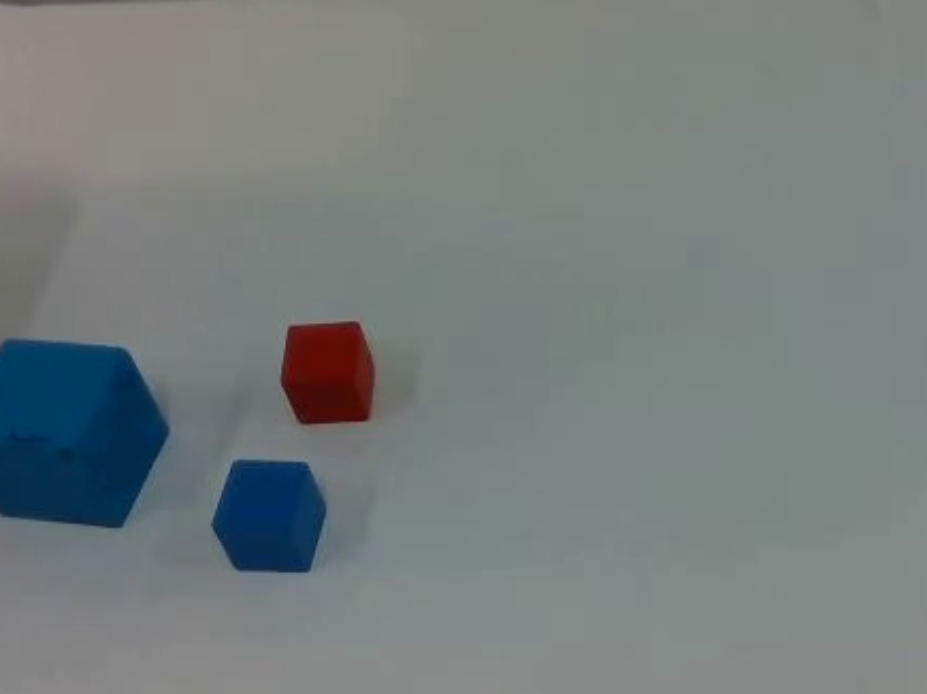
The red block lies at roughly 504 millimetres from the camera.
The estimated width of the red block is 39 millimetres.
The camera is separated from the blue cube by 462 millimetres.
